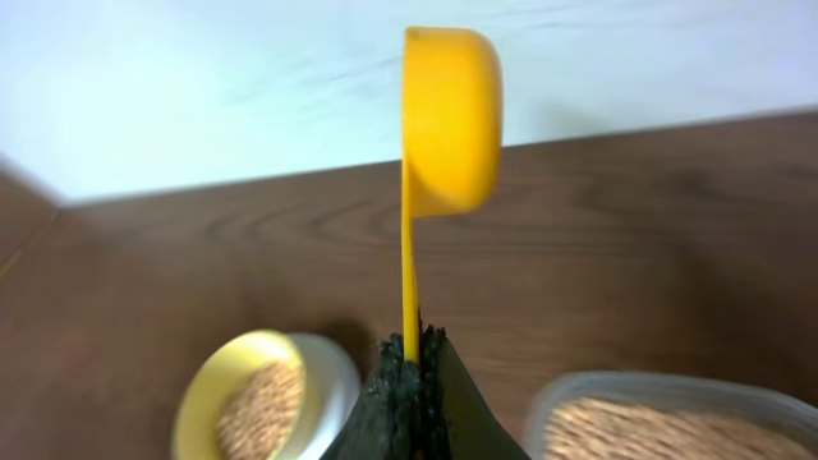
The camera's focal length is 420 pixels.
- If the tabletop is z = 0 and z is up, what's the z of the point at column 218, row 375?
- It's 7.2 centimeters up.
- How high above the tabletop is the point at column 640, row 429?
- Its height is 4.8 centimeters.
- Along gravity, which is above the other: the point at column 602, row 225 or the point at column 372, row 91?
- The point at column 372, row 91 is higher.
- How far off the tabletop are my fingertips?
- The tips are 26.8 centimeters up.
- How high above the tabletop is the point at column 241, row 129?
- Its height is 9.7 centimeters.
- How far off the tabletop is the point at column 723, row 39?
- Its height is 8.9 centimeters.
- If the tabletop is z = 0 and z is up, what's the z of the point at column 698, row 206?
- Its height is 0.0 centimeters.
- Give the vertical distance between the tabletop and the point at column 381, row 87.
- Its height is 11.4 centimeters.
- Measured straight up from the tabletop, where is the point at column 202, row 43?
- Its height is 21.8 centimeters.
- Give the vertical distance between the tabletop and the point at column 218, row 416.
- Its height is 5.6 centimeters.
